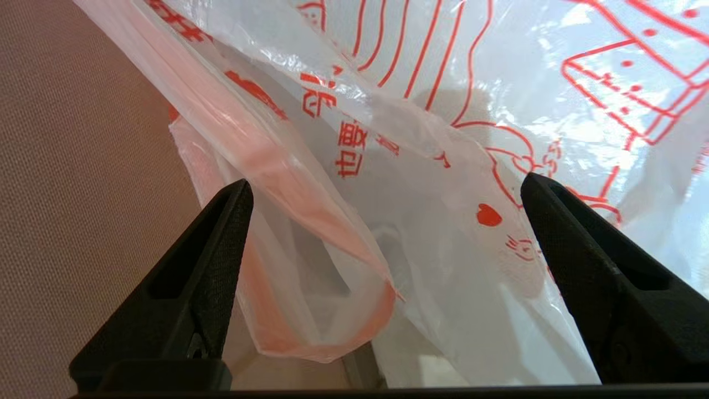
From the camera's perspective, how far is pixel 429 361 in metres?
0.358

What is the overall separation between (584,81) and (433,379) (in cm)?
29.5

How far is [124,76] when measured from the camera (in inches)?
7.55

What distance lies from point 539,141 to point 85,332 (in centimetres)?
26.2

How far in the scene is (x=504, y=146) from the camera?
0.763 ft

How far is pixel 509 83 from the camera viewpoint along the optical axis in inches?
8.95

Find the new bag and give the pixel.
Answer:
(443, 167)

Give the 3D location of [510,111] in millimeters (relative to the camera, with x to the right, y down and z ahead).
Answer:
(101, -58, 229)

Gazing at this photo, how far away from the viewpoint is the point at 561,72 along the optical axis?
218 mm

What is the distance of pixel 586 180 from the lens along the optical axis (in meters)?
0.217

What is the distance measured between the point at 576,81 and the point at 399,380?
0.318 metres

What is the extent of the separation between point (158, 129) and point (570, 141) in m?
0.245

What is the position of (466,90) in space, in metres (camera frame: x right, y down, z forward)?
(0.073, -0.072, 0.231)

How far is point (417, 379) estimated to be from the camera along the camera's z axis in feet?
1.208

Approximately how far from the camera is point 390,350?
0.376 metres
